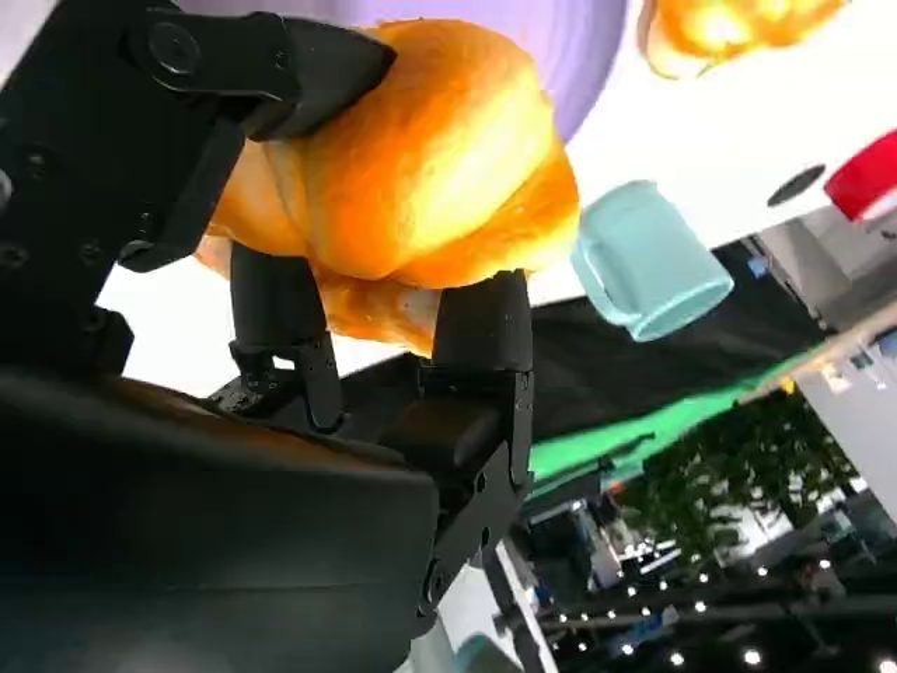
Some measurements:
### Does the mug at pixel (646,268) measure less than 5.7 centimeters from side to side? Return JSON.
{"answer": false}

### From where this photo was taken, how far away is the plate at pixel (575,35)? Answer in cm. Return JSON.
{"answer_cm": 23.0}

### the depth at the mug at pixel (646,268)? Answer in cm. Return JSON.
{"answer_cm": 36.6}

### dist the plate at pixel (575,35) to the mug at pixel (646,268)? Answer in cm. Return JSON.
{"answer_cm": 17.7}

